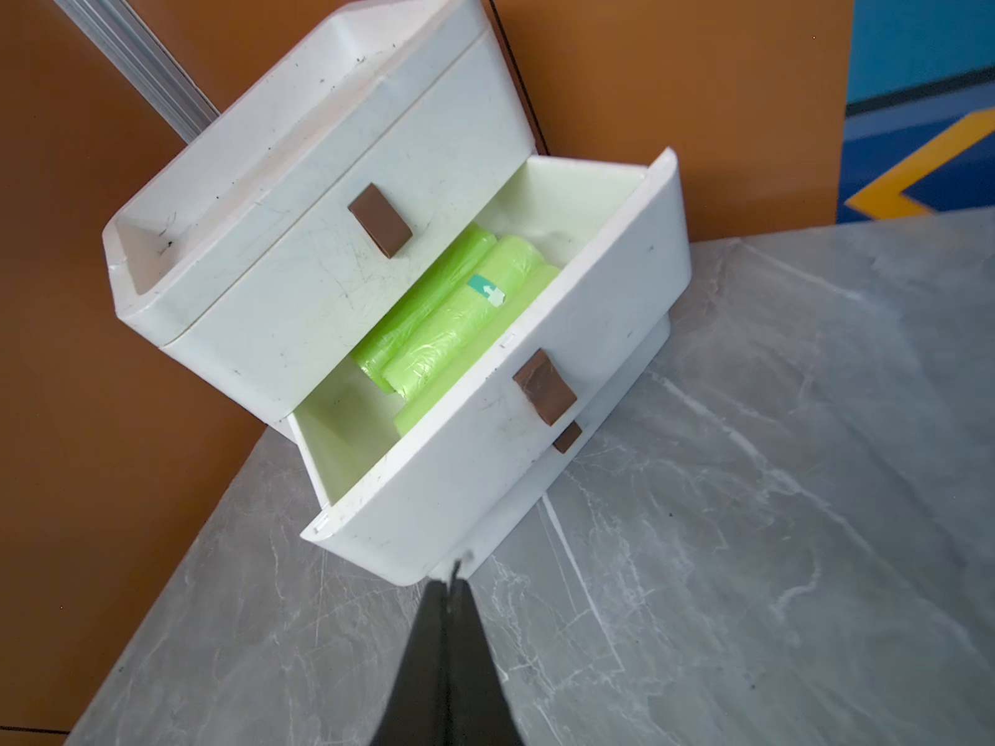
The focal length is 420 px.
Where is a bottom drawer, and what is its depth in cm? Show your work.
Pixel: (405, 493)
Edges: (316, 542), (675, 157)
Span in the image = sqrt((675 - 316)^2 + (542 - 157)^2) = 526 px
Physical span ≈ 26.1 cm
Depth = focal length * physical span / span in the image = 420 * 26.1 / 526 = 20.8 cm
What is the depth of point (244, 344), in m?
0.240
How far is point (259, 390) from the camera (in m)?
0.253
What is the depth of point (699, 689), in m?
0.211
